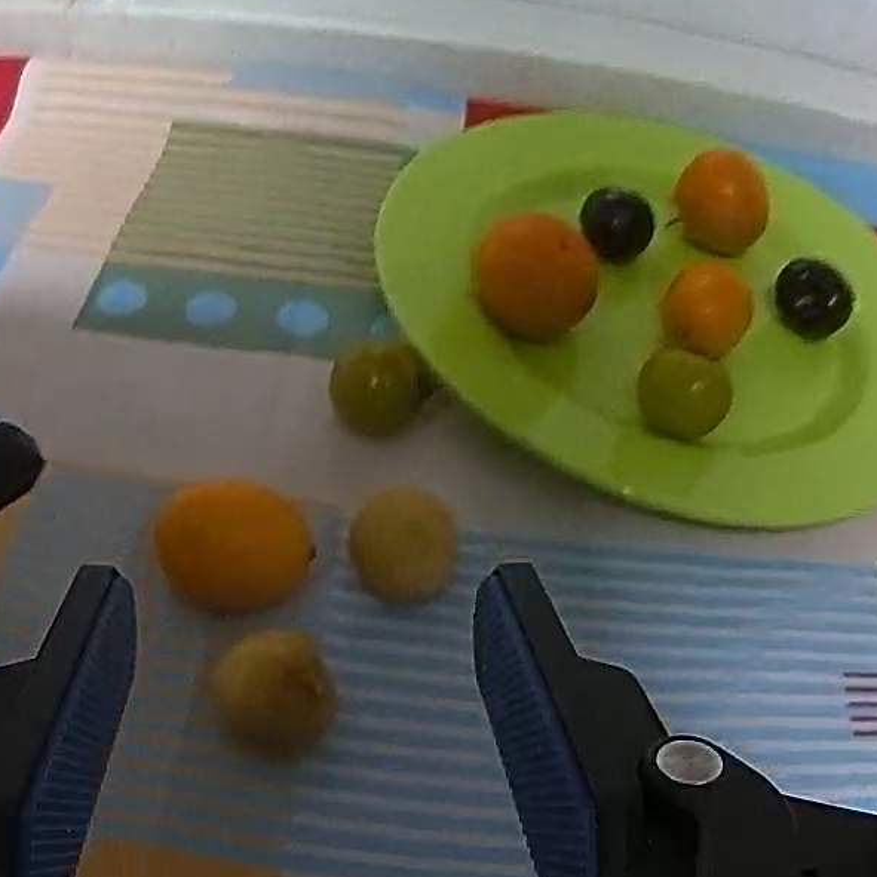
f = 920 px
Based on the image, is the yellow fruit @ (236, 549) less than 2 inches across? Reply YES or NO.
=> YES
With the yellow fruit @ (236, 549) as reference, answer right or left: where is the yellow-green fruit @ (402, 536) in the image?
=> right
Horizontally in the image, is the green fruit @ (681, 388) on the left or the right of the yellow fruit @ (236, 549)?
=> right
I'm curious, is the yellow-green fruit @ (402, 536) narrower than 2 inches? Reply YES or NO.
=> YES
